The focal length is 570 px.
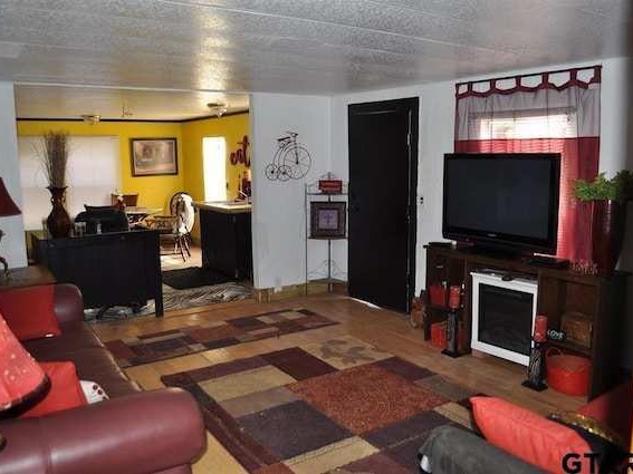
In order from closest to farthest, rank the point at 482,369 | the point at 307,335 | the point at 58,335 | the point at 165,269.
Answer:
1. the point at 58,335
2. the point at 482,369
3. the point at 307,335
4. the point at 165,269

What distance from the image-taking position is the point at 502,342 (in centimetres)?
413

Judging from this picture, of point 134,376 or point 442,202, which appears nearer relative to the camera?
point 134,376

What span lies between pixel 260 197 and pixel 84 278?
1.90 metres

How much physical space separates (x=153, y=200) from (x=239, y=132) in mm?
2558

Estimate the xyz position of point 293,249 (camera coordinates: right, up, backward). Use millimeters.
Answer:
(-257, -134, -6277)

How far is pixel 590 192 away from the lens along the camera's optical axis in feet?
11.5

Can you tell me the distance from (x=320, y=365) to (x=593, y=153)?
238 centimetres

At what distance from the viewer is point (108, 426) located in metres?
1.80

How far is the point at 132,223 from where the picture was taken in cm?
880

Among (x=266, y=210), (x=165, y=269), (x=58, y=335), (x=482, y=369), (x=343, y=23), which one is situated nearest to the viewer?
(x=343, y=23)

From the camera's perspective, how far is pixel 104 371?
2.87 metres

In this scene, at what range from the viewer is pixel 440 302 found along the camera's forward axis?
182 inches

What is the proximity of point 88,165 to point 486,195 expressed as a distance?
730 centimetres

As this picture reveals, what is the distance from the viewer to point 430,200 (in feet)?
17.0

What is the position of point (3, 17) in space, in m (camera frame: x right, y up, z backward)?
(-1.42, 1.00, -2.61)

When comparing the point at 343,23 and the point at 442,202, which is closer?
the point at 343,23

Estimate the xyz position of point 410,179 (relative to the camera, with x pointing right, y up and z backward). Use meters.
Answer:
(0.87, 0.54, -5.34)

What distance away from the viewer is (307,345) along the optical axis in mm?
4625

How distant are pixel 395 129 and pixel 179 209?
179 inches

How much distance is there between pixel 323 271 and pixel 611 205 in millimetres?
3530

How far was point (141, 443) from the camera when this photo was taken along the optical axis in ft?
5.98
